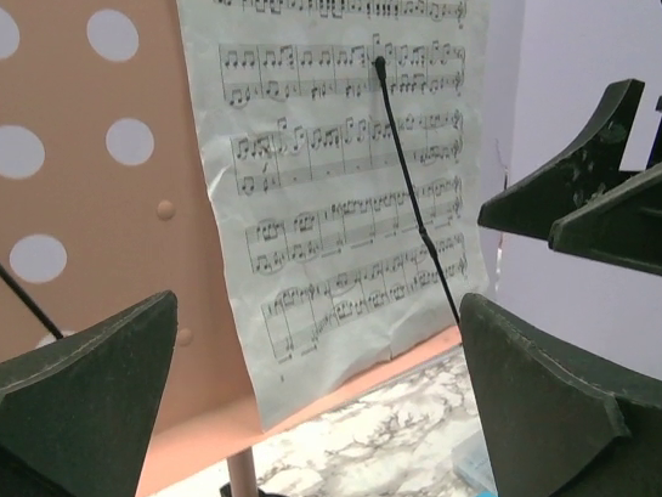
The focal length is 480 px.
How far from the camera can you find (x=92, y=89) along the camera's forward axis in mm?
194

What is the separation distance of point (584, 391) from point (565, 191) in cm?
21.6

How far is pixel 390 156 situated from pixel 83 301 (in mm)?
188

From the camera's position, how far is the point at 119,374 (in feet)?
0.36

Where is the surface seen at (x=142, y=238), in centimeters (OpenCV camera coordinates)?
(-8.6, -0.4, 21.8)

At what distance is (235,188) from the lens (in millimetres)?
236

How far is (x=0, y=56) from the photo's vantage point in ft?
0.57

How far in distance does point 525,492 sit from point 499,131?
2.994 ft

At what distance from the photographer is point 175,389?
0.798ft

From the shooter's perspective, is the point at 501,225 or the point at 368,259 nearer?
the point at 501,225

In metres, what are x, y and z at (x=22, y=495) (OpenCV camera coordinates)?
(-0.050, 0.040, 0.078)

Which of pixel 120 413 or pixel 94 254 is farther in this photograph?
pixel 94 254

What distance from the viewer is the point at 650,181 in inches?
7.20

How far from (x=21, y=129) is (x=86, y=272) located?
6.3 centimetres

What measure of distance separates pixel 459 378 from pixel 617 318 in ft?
1.01

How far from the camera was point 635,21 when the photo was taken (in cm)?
69.0

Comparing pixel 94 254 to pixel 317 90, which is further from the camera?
pixel 317 90

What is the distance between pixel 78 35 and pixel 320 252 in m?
0.15

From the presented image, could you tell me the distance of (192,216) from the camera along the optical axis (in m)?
0.23

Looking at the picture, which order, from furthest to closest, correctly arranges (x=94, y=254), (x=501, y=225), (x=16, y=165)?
(x=501, y=225) → (x=94, y=254) → (x=16, y=165)

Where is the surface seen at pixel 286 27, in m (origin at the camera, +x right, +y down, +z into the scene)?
(-0.023, -0.112, 0.239)

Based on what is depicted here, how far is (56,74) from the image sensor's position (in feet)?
0.61

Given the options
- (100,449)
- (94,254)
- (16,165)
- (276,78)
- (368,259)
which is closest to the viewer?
(100,449)
